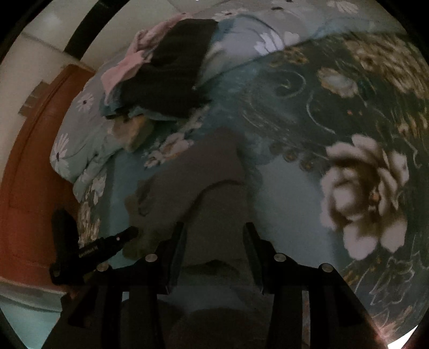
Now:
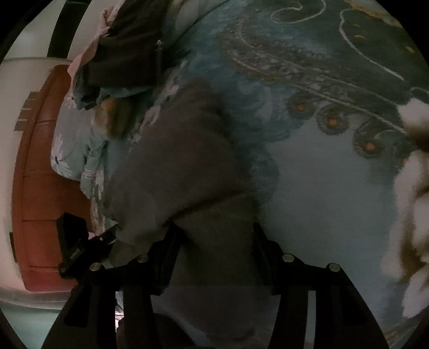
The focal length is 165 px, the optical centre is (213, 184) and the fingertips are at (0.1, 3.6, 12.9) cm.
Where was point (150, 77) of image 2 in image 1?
[182, 112]
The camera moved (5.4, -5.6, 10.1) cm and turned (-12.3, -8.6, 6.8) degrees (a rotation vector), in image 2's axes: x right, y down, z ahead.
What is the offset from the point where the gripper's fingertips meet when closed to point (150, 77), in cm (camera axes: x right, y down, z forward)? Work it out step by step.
Same point in image 1: (182, 112)
Lens distortion: too large to triangulate
Depth by eye ≈ 19.9 cm
Right of the camera ≈ -9.7 cm
Down from the camera ≈ -16.2 cm
From the fingertips = (right, down, depth) - fingertips = (-9.7, -16.2, 19.9) - (0.1, 3.6, 12.9) = (-9.8, -19.8, 7.0) cm
If I closed now, would that point be between the fingertips? no
